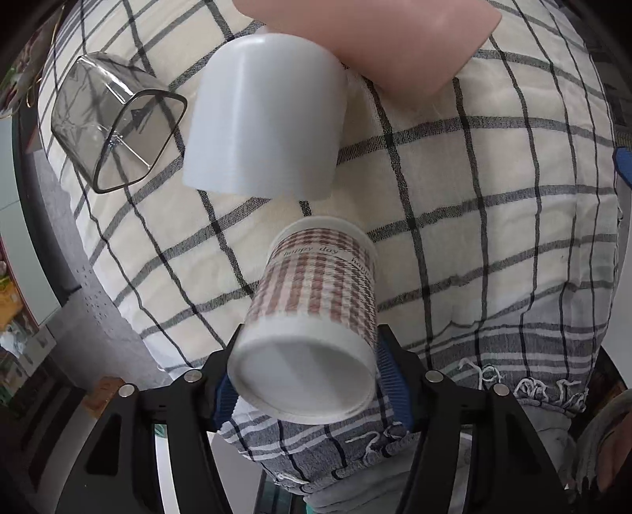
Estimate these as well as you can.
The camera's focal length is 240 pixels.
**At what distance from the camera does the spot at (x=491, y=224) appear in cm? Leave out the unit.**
12.7

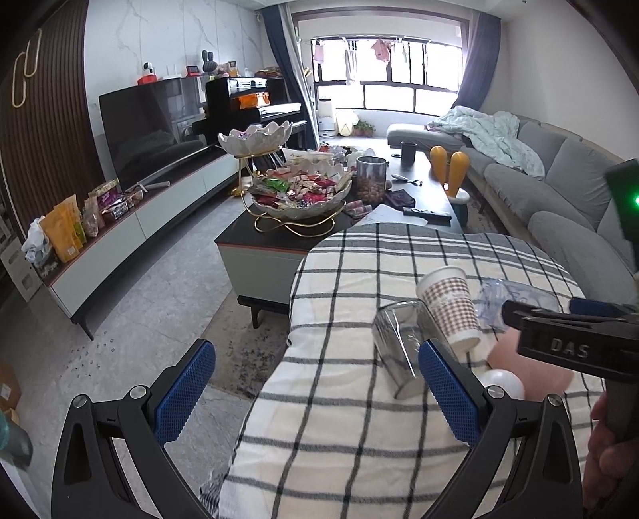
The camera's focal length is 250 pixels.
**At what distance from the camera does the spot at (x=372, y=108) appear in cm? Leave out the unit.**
363.9

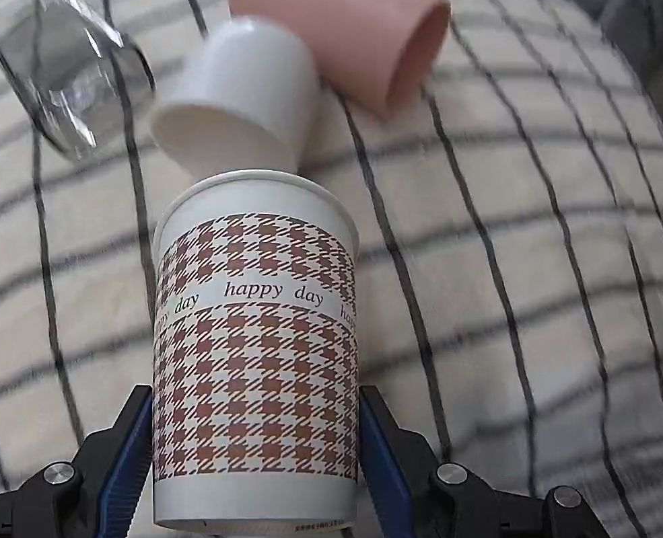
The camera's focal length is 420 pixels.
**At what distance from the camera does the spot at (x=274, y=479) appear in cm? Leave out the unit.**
7.5

